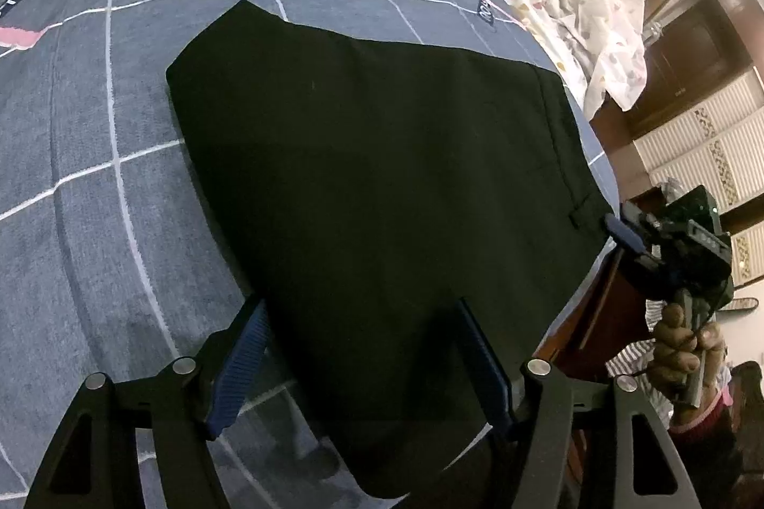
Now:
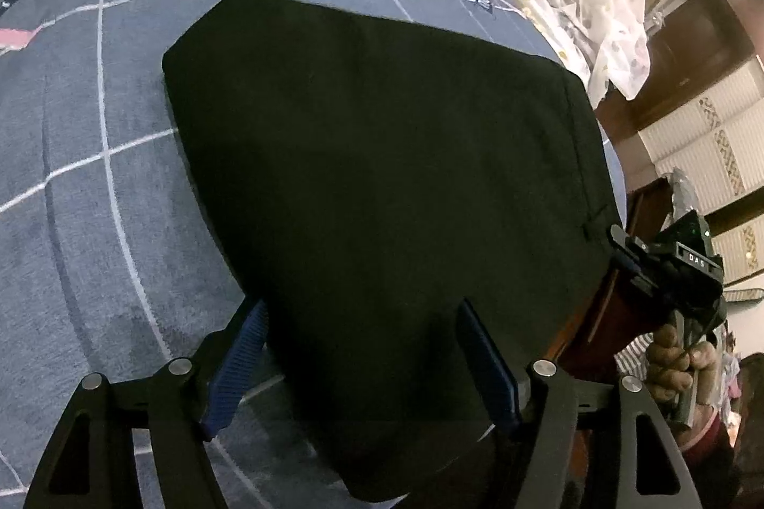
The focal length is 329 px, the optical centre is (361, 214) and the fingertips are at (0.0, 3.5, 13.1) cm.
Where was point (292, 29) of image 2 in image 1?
[291, 43]
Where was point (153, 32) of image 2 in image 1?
[161, 37]
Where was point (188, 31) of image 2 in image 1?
[190, 44]
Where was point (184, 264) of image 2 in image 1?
[195, 274]
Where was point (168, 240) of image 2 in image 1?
[180, 249]
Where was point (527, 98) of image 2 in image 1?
[516, 99]
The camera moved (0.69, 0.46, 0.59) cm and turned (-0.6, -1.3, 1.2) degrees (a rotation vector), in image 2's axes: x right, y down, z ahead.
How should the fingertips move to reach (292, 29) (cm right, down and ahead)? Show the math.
Match in image 1: (291, 43)
Lens distortion: too large to triangulate
Estimated depth ≈ 15.8 cm
Right of the camera ≈ -3.8 cm
Down from the camera ≈ -10.2 cm
Offset = (right, down, depth) - fingertips = (-3.8, -10.2, 15.8) - (0.0, 3.5, 13.1) = (-3.8, -13.7, 2.7) cm
Between the fingers? no
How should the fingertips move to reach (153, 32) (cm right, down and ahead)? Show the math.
Match in image 1: (161, 37)
Lens distortion: too large to triangulate
Estimated depth ≈ 14.9 cm
Right of the camera ≈ -12.8 cm
Down from the camera ≈ -11.2 cm
Offset = (right, down, depth) - fingertips = (-12.8, -11.2, 14.9) - (0.0, 3.5, 13.1) = (-12.8, -14.7, 1.8) cm
Between the fingers? no
